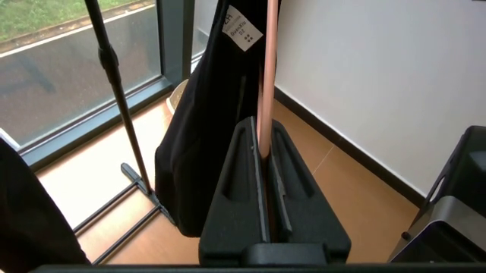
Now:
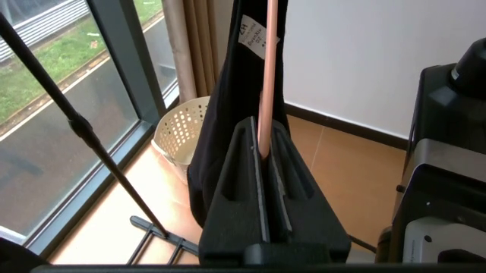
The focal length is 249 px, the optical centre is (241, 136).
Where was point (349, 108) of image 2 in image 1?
[367, 137]
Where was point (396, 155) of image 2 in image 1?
[394, 198]
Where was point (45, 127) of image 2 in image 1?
[71, 49]
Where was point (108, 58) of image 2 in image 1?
[152, 6]
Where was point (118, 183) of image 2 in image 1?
[122, 126]
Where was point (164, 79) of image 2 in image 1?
[198, 44]
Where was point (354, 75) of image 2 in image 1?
[385, 106]
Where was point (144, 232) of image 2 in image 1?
[130, 182]
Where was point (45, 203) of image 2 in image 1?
[48, 121]
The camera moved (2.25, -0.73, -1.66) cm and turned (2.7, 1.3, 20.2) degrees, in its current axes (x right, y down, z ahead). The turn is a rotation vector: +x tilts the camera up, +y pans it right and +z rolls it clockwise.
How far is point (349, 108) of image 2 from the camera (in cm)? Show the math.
Match in image 1: (367, 137)
Lens distortion: small
Corrected for the turn = (367, 137) rotated by (-2.7, -1.3, -20.2) degrees = (355, 106)
Disparity in x = 355 − 349 = 6 px, too small to triangulate
Depth by eye ≈ 140.6 cm
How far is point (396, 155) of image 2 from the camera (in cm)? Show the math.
Match in image 1: (394, 198)
Lens distortion: small
Corrected for the turn = (394, 198) rotated by (-2.7, -1.3, -20.2) degrees = (401, 154)
Disparity in x = 401 − 396 = 5 px, too small to triangulate
Depth by eye ≈ 141.5 cm
